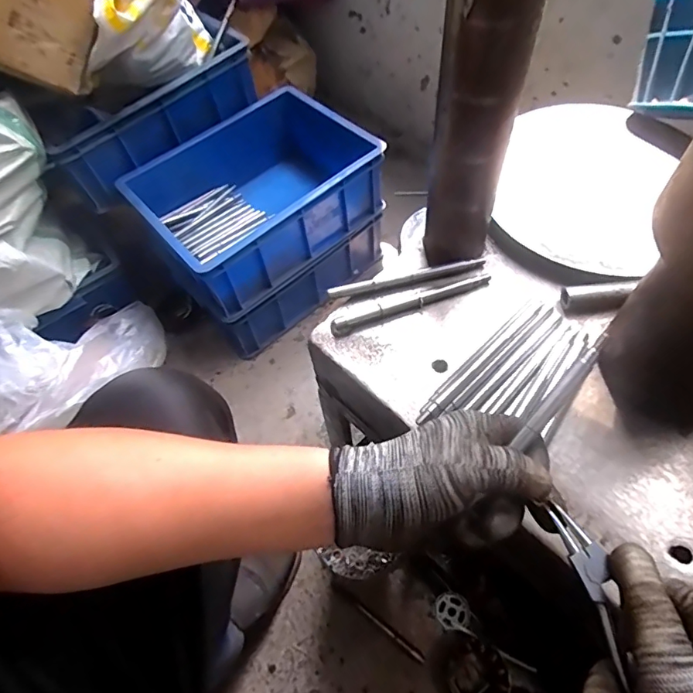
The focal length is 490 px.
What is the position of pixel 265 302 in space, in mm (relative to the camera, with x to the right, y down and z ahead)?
(-145, -81, 884)

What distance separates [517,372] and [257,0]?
0.963m

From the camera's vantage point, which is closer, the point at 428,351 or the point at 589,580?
the point at 589,580

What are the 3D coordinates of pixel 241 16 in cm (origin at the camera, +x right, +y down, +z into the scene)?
(-21.2, -67.3, 97.3)

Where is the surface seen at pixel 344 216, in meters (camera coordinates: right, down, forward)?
(-0.002, -0.242, 0.899)

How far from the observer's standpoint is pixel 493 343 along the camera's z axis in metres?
0.443

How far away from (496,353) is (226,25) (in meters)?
0.820

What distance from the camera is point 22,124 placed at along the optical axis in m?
0.724

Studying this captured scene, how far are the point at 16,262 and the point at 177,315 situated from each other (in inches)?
11.42

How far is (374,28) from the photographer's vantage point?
3.657ft

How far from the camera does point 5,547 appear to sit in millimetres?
300

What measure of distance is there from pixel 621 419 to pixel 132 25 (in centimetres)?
79.7

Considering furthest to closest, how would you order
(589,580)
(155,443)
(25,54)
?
(25,54) → (155,443) → (589,580)

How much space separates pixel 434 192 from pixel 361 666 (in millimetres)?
654

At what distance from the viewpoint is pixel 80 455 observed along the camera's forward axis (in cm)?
32.1

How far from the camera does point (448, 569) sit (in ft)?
2.477

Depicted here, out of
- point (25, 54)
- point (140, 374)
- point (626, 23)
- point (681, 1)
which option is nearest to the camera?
point (140, 374)

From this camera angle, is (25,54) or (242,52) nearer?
(25,54)

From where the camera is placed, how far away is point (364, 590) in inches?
30.03

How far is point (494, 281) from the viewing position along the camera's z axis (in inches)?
19.34

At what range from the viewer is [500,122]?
14.85 inches

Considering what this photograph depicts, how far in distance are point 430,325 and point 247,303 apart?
463mm

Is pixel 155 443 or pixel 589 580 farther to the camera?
pixel 155 443
